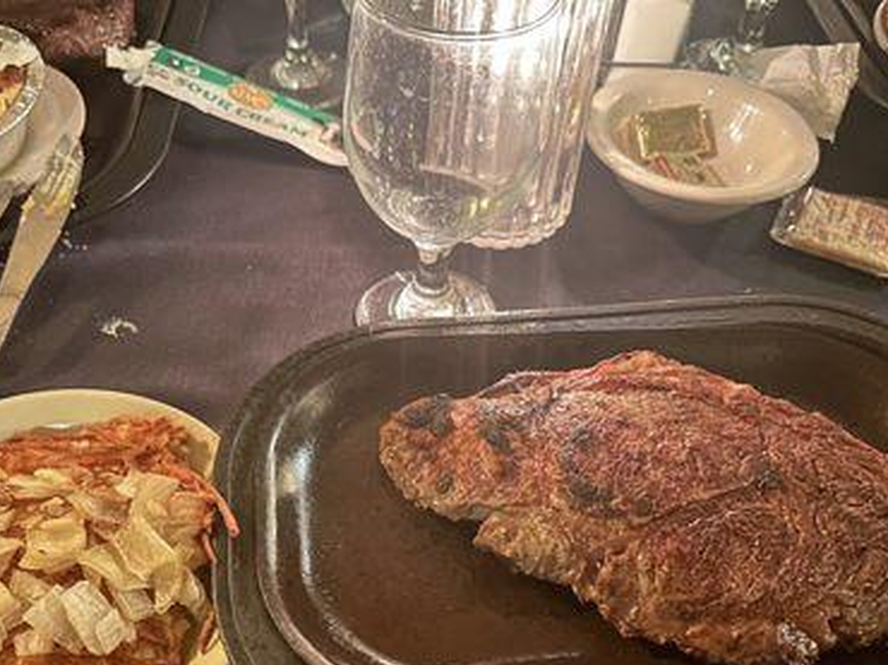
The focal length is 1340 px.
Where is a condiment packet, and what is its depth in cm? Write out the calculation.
Position in the image: (231, 99)
Edges: (106, 49), (344, 152)
Size in pixels = √((344 - 106)² + (152 - 49)²) = 259 px
Actual size ≈ 14.2 cm
Distance from the camera = focal length · actual size / size in pixels = 1340 · 14.2 / 259 = 73.5 cm
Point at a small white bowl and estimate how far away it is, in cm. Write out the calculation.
Position in the image: (740, 133)
Edges: (591, 121), (817, 164)
Size in pixels = √((817 - 591)² + (164 - 121)²) = 230 px
Actual size ≈ 11.9 cm
Distance from the camera = focal length · actual size / size in pixels = 1340 · 11.9 / 230 = 69.3 cm
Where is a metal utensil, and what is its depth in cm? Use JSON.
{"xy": [18, 274], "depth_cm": 64.2}
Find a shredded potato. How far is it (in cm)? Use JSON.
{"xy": [22, 606], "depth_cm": 49.4}
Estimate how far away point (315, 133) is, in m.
0.73
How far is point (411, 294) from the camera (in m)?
0.66
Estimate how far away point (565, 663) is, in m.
0.49
